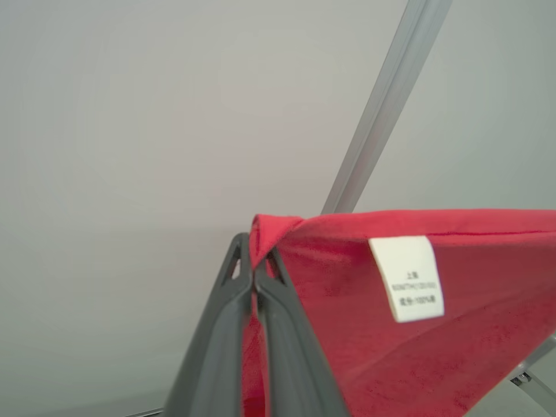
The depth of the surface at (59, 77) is 22.6 cm.
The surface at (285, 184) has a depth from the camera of 40.5 cm.
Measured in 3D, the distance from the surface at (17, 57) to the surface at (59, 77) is 3.1 cm.
